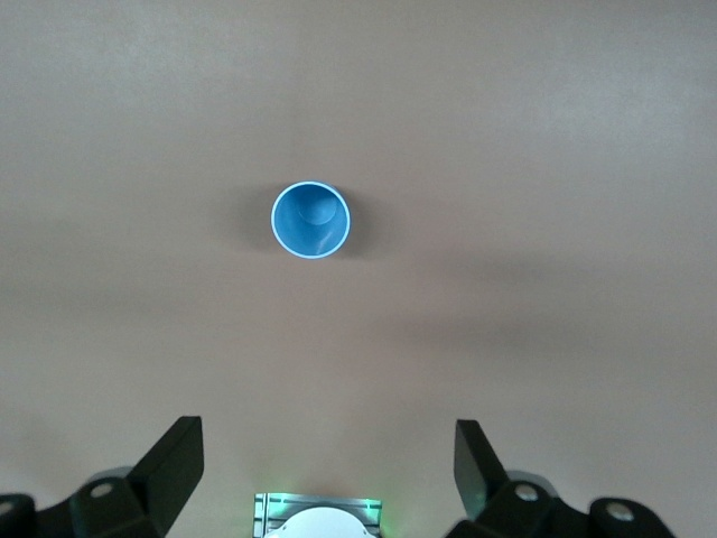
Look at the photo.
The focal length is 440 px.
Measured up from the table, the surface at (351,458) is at 0.0 centimetres.
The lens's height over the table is 53.4 centimetres.
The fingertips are 39.4 centimetres off the table.
